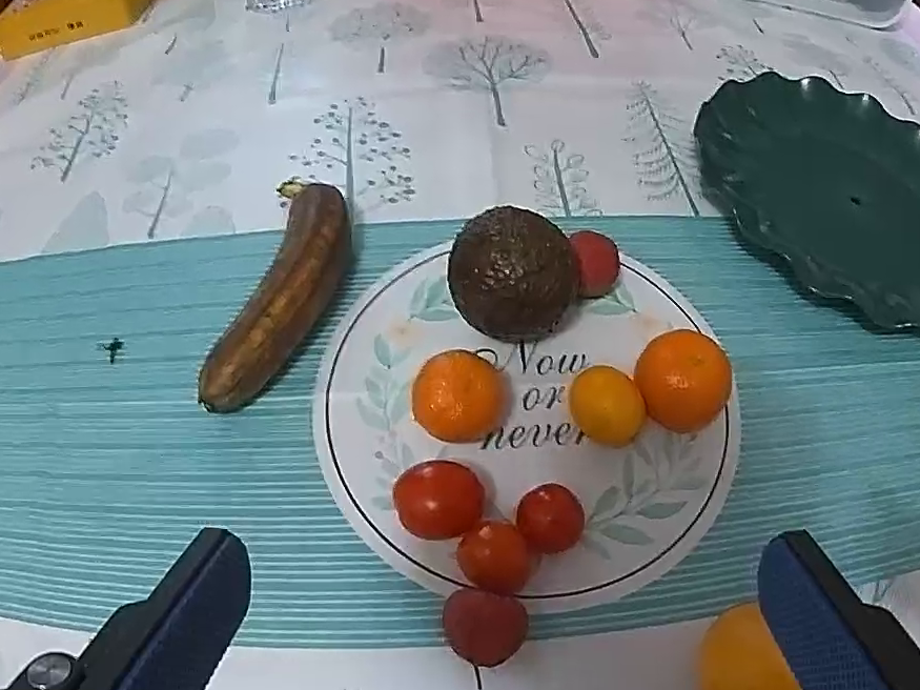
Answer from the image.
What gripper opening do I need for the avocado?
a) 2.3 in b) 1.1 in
a
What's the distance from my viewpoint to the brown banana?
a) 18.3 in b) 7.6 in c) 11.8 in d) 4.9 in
c
